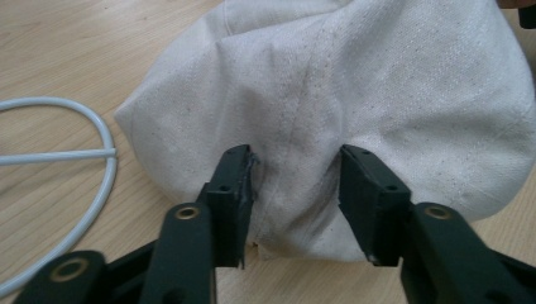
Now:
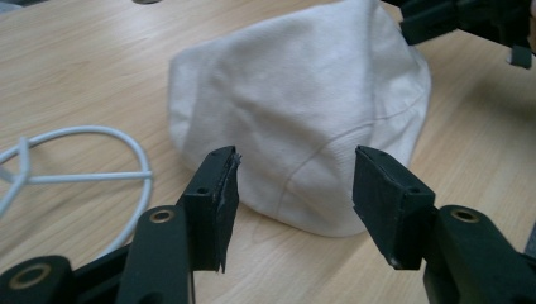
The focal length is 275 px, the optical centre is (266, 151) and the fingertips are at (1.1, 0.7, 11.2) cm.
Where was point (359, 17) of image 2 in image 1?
out of view
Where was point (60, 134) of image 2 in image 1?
[6, 107]
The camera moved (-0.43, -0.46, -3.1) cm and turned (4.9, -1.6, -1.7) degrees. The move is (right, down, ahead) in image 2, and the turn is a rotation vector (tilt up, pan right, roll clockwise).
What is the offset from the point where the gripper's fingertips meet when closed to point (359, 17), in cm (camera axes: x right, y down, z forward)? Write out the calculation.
Match in image 1: out of view, so can't triangulate
Depth by eye ~ 18.4 cm
Right of the camera ~ 6.3 cm
Down from the camera ~ -9.1 cm
From the fingertips = (right, down, depth) - fingertips = (6.3, -9.1, 18.4) - (1.1, 0.7, 11.2) = (5.2, -9.8, 7.2) cm
Between the fingers? no
